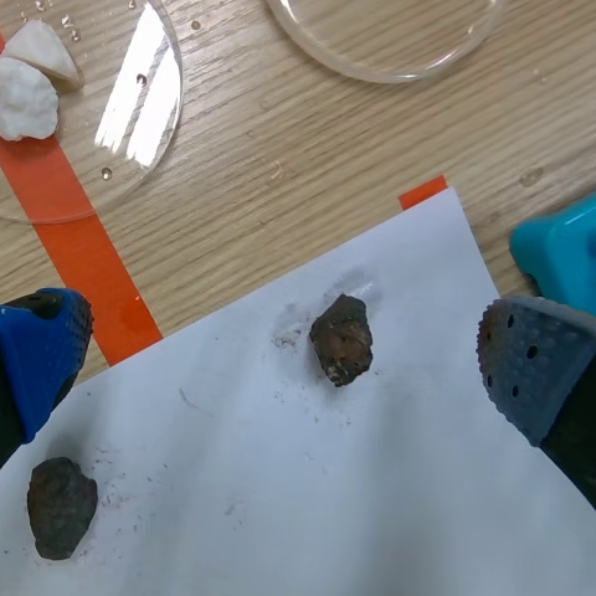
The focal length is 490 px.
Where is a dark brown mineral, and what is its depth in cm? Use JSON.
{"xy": [340, 338], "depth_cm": 15.5}
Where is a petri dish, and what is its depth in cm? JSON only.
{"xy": [126, 137], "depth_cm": 16.1}
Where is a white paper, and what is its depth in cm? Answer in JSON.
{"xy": [324, 497], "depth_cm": 17.1}
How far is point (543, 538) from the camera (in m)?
0.18
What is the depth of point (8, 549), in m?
0.16
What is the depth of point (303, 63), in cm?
16.8
